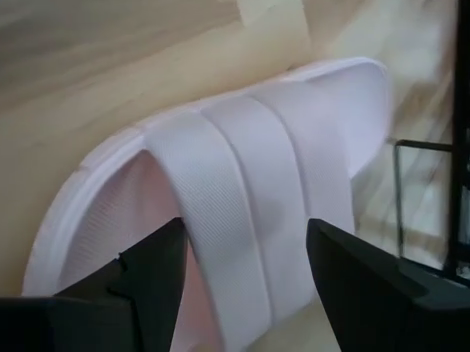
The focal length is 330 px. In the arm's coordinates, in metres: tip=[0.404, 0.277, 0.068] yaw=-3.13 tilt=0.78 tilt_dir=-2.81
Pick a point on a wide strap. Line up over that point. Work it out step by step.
Wide strap: at (245, 182)
Where the gripper would land: (240, 229)
Error right in the image ≈ 0.002 m
Error up in the image ≈ 0.016 m
Image right, in the arm's axes = (cos(yaw), sin(yaw)) = (cos(-3.13), sin(-3.13)) = (-1.000, -0.012)
Image up, in the arm's axes = (-sin(yaw), cos(yaw)) = (0.012, -1.000)
Move = error right × image right + error up × image up = 0.002 × (-1.000, -0.012) + 0.016 × (0.012, -1.000) = (-0.002, -0.016) m
Goal = tip + move = (0.404, 0.277) + (-0.002, -0.016) = (0.402, 0.261) m
Distance to move = √((-0.002)² + (-0.016)²) = 0.016 m
Lined up before moving (within 0.02 m)? 0.016 < 0.02, so yes
